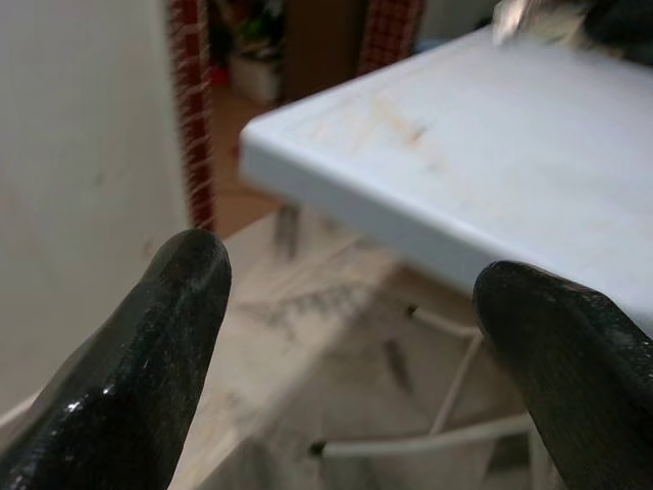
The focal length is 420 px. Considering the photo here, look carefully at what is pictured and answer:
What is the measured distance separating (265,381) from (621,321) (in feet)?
3.017

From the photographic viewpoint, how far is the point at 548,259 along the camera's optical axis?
25.7 cm

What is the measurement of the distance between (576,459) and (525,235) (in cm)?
22.8

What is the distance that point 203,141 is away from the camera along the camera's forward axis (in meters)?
0.800

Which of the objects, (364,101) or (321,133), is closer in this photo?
(321,133)

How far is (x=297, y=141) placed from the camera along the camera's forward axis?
33.3cm

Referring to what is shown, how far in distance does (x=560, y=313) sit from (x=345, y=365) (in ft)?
3.060

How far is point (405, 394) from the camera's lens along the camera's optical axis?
924 millimetres

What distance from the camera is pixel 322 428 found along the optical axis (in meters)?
0.861

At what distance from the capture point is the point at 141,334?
0.200 feet

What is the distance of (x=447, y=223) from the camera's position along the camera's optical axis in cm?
27.3

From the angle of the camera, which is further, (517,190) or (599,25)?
(599,25)

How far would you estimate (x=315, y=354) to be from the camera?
979 millimetres

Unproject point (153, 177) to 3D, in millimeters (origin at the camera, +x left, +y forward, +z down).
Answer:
(330, 790, -130)

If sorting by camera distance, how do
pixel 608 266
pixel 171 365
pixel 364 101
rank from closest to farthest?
pixel 171 365
pixel 608 266
pixel 364 101

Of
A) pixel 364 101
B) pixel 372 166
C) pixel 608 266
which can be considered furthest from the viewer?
pixel 364 101

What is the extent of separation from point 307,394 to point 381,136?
2.280 ft

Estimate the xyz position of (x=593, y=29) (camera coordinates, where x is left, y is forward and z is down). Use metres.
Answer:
(-0.566, 0.860, -0.457)

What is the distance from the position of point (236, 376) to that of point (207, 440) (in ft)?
0.467

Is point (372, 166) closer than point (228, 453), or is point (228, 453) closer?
point (372, 166)

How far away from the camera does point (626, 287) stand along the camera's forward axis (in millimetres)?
245

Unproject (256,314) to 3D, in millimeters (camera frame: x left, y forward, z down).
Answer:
(176, 1053, 178)

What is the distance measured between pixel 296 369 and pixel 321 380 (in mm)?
64
